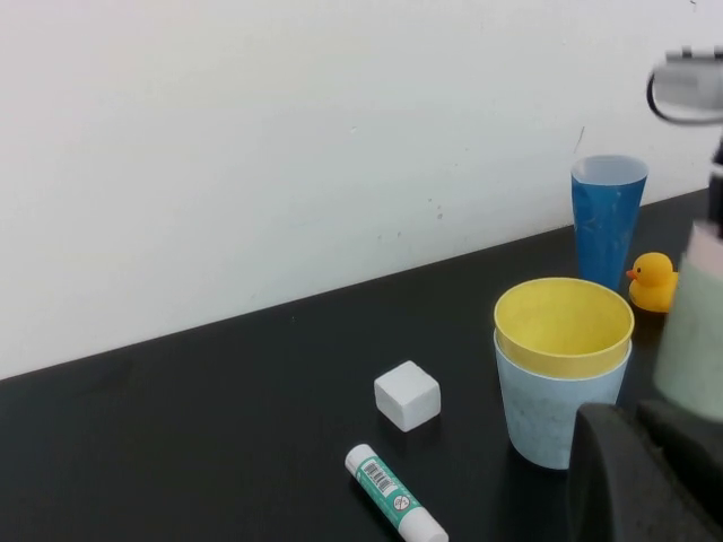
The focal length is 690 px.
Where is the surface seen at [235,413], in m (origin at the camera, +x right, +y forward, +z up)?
(-0.098, 0.527, -0.104)

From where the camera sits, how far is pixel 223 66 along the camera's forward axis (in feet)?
1.734

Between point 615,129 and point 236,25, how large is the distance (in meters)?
0.384

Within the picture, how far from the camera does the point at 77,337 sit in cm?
60.1

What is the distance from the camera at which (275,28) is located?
527 mm

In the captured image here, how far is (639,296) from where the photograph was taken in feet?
1.858

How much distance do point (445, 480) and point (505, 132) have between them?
0.340 metres

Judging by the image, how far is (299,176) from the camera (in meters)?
0.595

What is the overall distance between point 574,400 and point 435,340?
201 mm

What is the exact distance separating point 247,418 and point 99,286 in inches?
7.04

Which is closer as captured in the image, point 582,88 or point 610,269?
point 610,269

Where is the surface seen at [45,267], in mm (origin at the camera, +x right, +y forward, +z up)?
(-257, 561, 9)

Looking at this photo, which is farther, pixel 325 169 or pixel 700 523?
pixel 325 169

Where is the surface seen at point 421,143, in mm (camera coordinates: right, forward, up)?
(52, 620, 122)

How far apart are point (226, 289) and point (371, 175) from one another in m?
0.167

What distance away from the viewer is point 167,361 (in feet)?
1.956

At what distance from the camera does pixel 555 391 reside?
391mm

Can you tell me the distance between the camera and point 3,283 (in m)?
0.556

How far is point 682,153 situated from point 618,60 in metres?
0.148

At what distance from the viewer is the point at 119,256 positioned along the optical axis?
0.577m

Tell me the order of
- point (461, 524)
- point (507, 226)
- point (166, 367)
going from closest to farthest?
1. point (461, 524)
2. point (166, 367)
3. point (507, 226)

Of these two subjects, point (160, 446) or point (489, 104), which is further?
point (489, 104)

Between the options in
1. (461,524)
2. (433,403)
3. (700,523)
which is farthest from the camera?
(433,403)
